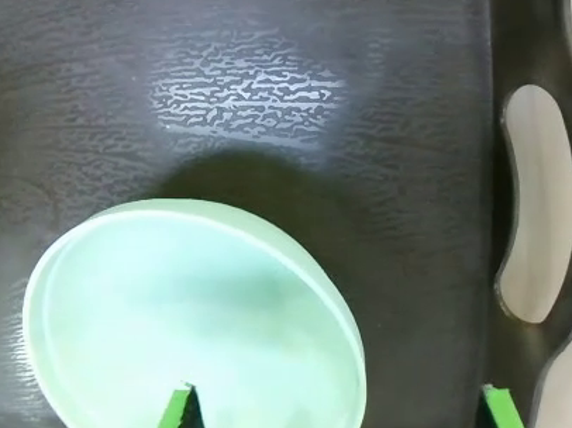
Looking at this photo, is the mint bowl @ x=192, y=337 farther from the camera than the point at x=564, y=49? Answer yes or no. yes
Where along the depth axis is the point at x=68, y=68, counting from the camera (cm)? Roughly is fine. Estimated at 17 centimeters.
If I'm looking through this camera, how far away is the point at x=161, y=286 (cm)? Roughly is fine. Around 16 centimeters.
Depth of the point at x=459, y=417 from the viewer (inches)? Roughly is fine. Estimated at 8 inches.
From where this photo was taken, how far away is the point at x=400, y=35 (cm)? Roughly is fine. About 16 centimeters.
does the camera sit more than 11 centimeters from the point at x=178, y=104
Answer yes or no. yes
